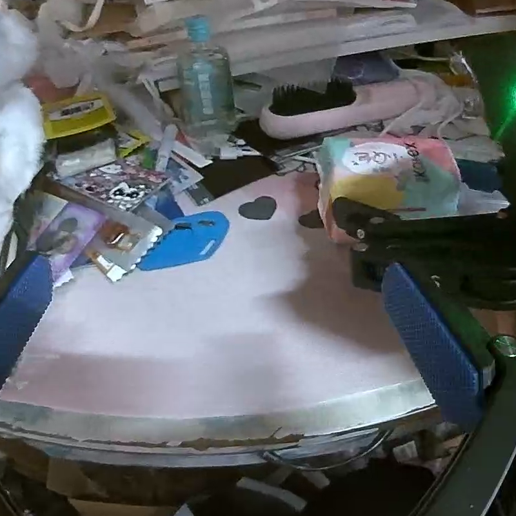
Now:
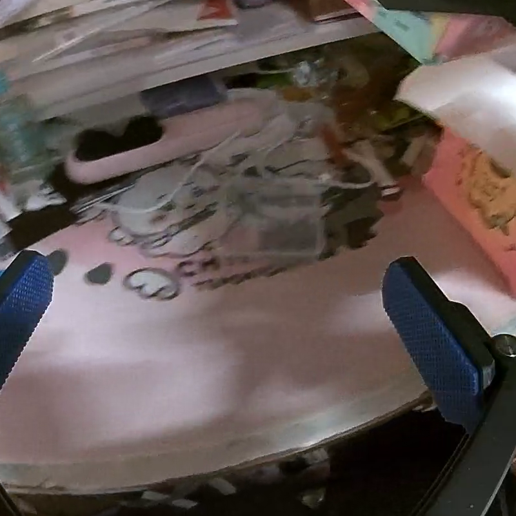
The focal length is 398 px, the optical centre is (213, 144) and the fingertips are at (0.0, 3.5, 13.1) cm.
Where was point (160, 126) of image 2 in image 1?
[353, 90]
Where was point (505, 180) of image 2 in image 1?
out of view
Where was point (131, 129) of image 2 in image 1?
[330, 89]
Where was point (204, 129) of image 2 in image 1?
[390, 98]
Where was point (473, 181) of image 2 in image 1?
out of view
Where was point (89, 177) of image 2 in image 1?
[286, 132]
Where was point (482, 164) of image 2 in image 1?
out of view
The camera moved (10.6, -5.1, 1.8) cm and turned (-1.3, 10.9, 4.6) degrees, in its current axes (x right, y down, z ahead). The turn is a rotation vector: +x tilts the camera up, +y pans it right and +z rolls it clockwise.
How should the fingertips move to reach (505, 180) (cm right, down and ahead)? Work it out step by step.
In image 1: out of view, so can't triangulate
Estimated depth ≈ 21.8 cm
Right of the camera ≈ 20.0 cm
Down from the camera ≈ 2.5 cm
From the fingertips = (right, down, depth) - fingertips = (20.0, 2.5, 21.8) - (0.0, 3.5, 13.1) = (20.0, -1.0, 8.7) cm
Would the fingertips close on that exact spot? no
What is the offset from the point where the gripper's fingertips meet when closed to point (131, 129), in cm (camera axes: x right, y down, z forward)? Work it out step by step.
In image 1: (330, 89)
Lens distortion: small
Corrected for the turn = (330, 89) rotated by (1.3, -10.9, -4.6) degrees = (247, 76)
Parallax in x = 247 - 131 = 116 px
Pixels from centre = 247 - 213 = 34 px
Depth = (focal length · move right - pixels from centre · move ahead) / parallax = (398 · 10.6 - 34 · 1.8) / 116 = (4218.8 - 61.2) / 116 = 4157.6 / 116 = 35.8 cm
Right of the camera = (x - centre x) · depth / focal length = (131 - 213) · 35.8 / 398 = -7.4 cm
Down from the camera = (y - centre y) · depth / focal length = (129 - 144) · 35.8 / 398 = -1.3 cm
From the fingertips = (right, down, depth) - fingertips = (-7.4, -1.3, 35.8) - (0.0, 3.5, 13.1) = (-7.4, -4.8, 22.7) cm
Would the fingertips close on that exact spot? no
